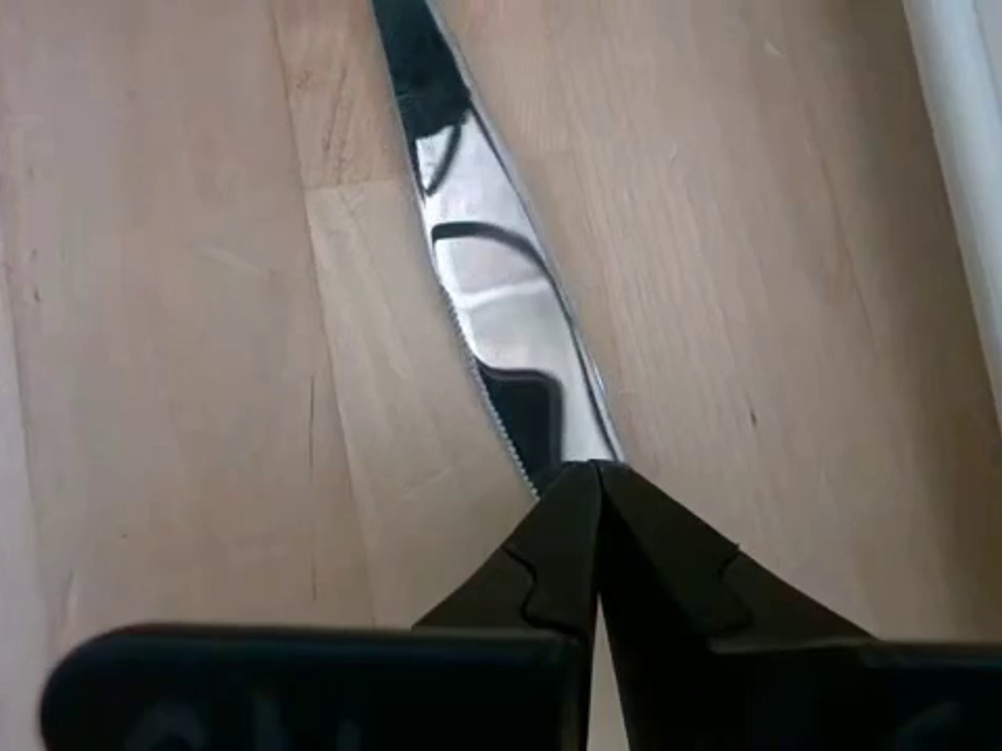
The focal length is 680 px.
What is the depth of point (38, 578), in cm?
8.4
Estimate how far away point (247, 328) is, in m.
0.089
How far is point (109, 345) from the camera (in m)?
0.087
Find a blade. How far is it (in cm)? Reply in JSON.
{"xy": [533, 364], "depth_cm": 9.3}
